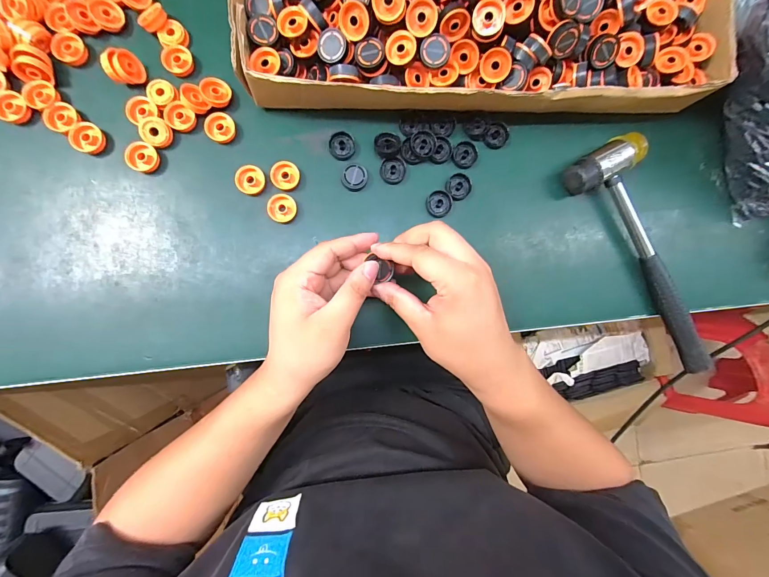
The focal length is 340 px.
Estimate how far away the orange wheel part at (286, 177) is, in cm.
32.3
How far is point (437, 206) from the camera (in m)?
0.340
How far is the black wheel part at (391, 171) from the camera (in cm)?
33.6
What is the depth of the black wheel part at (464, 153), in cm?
34.3
